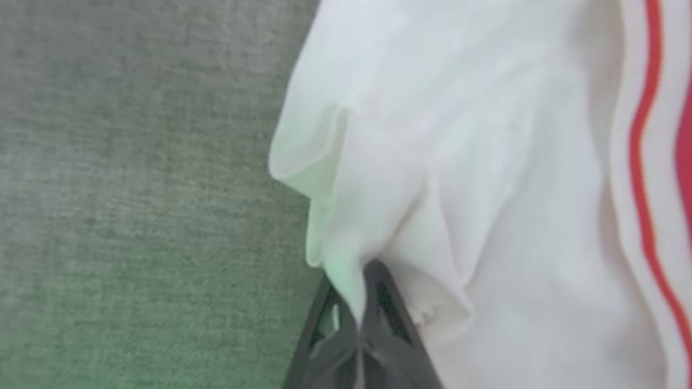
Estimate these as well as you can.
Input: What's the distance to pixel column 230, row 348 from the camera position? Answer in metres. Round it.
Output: 0.10 m.
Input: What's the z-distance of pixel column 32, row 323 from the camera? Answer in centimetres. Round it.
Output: Depth: 9 cm.
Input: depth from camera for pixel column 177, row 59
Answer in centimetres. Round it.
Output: Estimated at 9 cm.
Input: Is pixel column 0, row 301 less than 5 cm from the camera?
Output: no
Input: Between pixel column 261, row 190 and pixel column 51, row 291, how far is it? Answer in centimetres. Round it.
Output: Close to 4 cm.
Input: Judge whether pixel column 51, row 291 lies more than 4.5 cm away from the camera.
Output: yes
